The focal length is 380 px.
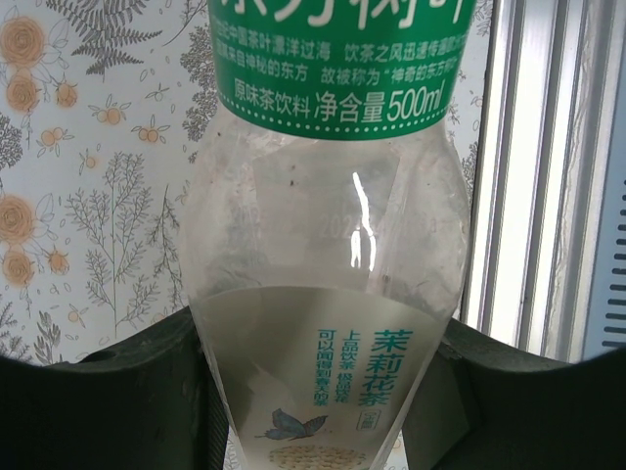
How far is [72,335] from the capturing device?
329 millimetres

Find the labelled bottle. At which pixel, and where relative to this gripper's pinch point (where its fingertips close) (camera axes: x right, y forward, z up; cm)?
[313,246], offset (-0.1, -8.6, 1.7)

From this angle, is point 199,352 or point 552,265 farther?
point 552,265

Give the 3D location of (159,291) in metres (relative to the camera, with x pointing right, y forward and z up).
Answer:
(-0.125, 0.318, -0.046)

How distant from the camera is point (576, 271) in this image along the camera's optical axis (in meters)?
0.287

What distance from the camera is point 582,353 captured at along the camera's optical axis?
11.44 inches

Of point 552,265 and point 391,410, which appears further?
point 552,265

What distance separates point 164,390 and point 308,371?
1.09 inches

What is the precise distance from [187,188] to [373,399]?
0.861 ft

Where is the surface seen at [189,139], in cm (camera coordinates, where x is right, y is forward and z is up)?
(-9.6, 30.6, 7.7)

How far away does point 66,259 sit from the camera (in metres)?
0.324

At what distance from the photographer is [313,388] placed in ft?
0.262

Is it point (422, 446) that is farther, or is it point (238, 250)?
point (422, 446)

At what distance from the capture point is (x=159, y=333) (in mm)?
90

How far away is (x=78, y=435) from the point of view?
0.172ft

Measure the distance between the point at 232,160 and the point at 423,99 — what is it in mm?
33

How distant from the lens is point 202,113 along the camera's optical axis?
0.303 metres
